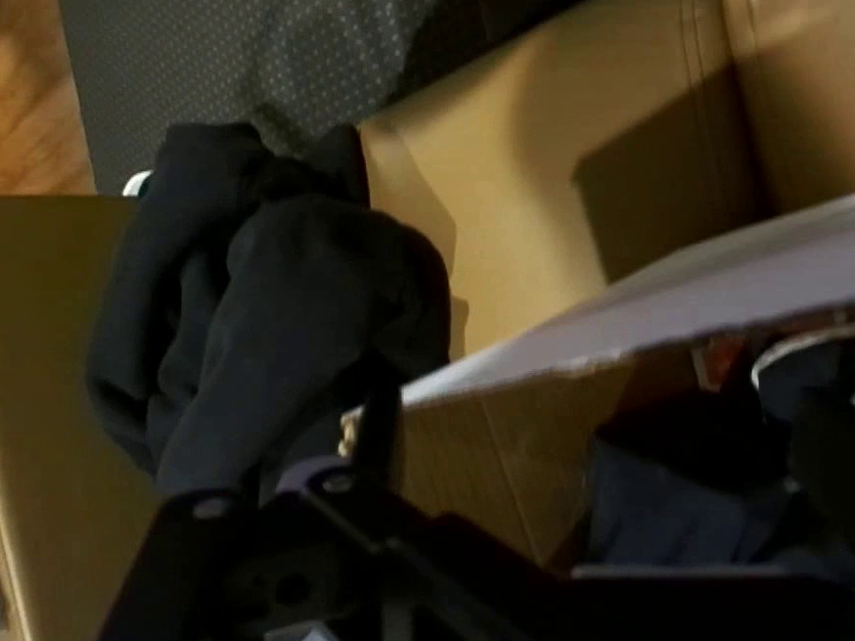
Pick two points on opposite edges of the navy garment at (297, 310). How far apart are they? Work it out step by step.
Physical span ≈ 26.4 cm
Edge pixels: (101, 307), (448, 314)
Span in pixels = √((448 − 101)² + (314 − 307)²) = 347 px
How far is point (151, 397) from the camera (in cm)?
56.9
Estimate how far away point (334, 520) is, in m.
0.108
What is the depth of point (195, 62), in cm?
153.6
